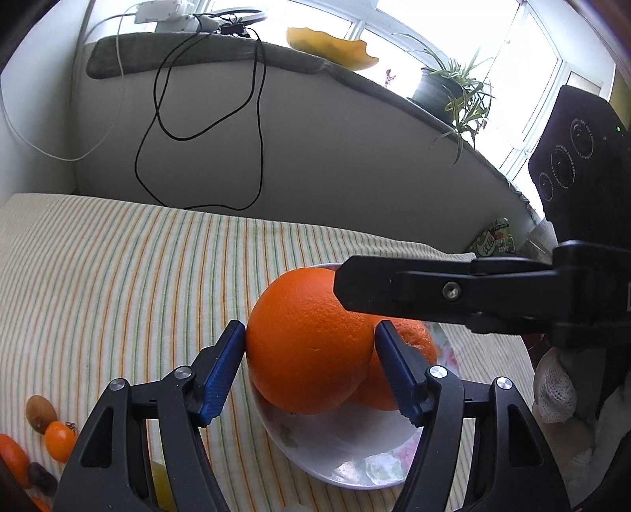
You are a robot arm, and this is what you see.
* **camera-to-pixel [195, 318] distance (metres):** 0.16
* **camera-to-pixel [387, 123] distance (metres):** 0.38
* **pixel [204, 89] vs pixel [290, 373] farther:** pixel [204, 89]
